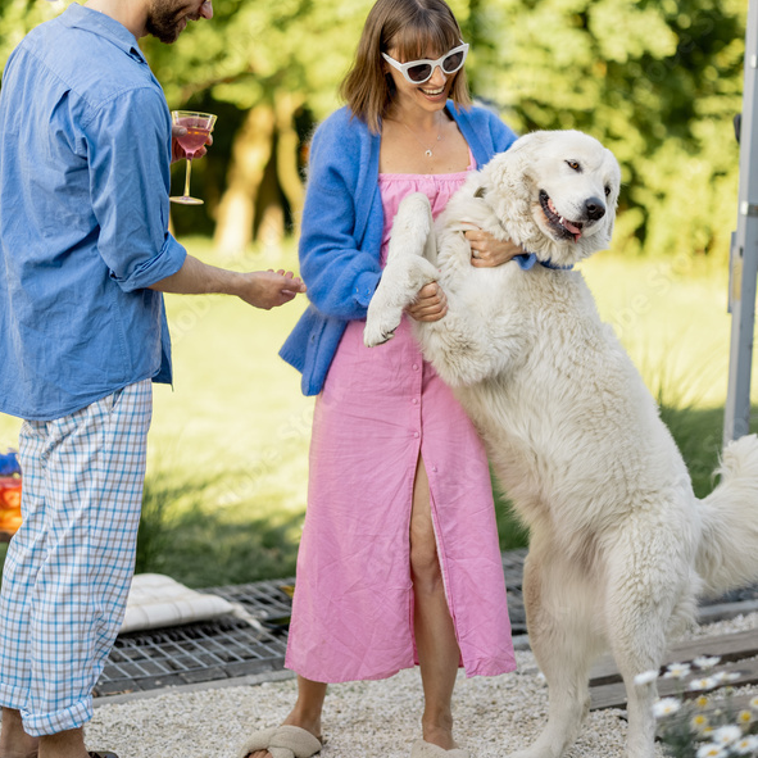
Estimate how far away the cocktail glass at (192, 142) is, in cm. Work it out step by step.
Edges: (195, 111), (182, 204)
Real span ≈ 26.0 cm
Span in the image = √((195 - 182)² + (204 - 111)²) = 94 px
Focal length ≈ 1160 px
Depth = focal length · real span / span in the image = 1160 · 26.0 / 94 = 320.9 cm
